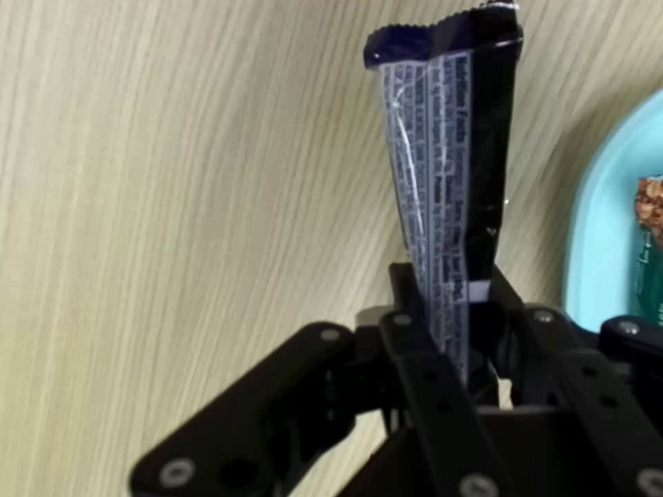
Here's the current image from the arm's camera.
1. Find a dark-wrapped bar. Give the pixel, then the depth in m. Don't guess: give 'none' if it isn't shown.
(434, 172), 0.13 metres
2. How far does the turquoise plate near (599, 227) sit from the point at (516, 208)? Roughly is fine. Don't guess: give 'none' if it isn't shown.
0.04 metres
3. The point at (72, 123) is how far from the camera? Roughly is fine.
0.23 metres
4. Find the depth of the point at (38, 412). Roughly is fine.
0.28 metres
